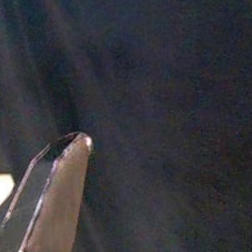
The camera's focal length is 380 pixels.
- distance from camera to the spot at pixel (36, 218): 0.076 meters
- distance from camera to the spot at pixel (55, 203): 0.084 meters
- distance from camera to the spot at pixel (25, 245): 0.071 meters
- distance from camera to the spot at pixel (19, 201): 0.080 meters
- distance from camera to the spot at pixel (35, 169): 0.089 meters
- distance from camera to the spot at pixel (51, 190): 0.083 meters
